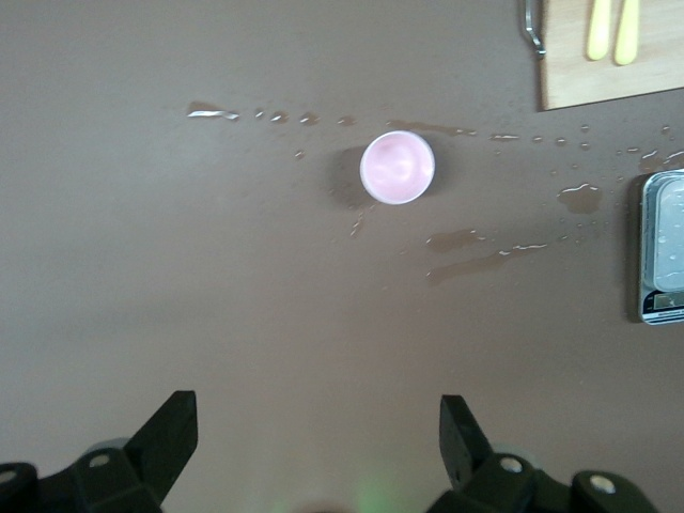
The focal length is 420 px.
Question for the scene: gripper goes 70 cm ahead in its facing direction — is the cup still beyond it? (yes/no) No
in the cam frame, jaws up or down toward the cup Up
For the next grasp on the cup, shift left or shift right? Right
